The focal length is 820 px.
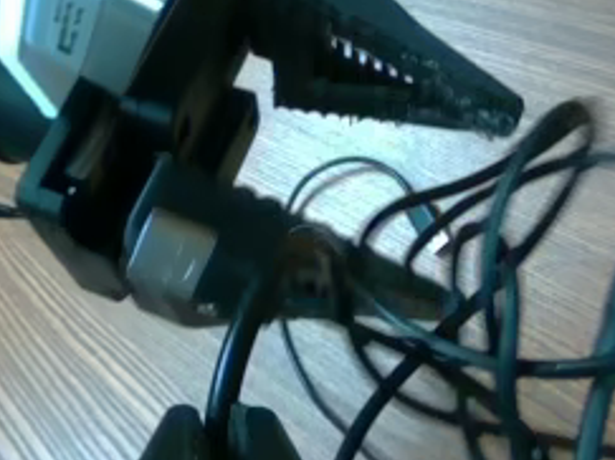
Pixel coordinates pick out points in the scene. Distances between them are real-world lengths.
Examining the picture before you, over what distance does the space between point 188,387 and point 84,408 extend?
0.08 meters

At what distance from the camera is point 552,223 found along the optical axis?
0.42 meters

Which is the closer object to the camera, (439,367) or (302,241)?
(302,241)

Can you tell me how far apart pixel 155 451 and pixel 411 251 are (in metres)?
0.37

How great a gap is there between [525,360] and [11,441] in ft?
1.11

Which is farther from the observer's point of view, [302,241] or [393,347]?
[393,347]

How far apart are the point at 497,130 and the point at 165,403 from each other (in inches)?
13.09

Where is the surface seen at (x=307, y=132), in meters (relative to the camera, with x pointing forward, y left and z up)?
(0.501, 0.001, 0.060)

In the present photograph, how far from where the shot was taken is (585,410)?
14.94 inches

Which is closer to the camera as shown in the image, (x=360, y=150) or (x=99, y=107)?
(x=99, y=107)

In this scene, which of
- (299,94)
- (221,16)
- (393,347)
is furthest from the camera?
(393,347)

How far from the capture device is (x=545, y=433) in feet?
1.28

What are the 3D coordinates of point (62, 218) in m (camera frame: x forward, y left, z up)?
(0.176, 0.054, 0.003)

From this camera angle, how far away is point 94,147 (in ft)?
0.60

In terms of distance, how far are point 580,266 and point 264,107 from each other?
0.22 metres

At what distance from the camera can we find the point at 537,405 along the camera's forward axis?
0.40 meters

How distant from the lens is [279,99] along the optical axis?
254mm

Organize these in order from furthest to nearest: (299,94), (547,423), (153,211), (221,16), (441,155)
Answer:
(441,155)
(547,423)
(299,94)
(221,16)
(153,211)

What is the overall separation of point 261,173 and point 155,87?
12.87 inches

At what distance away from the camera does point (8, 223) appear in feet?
2.00

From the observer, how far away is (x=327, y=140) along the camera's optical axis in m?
0.49

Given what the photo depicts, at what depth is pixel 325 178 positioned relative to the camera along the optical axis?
486 millimetres

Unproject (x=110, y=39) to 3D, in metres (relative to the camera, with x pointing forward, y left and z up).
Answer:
(0.151, 0.038, 0.036)
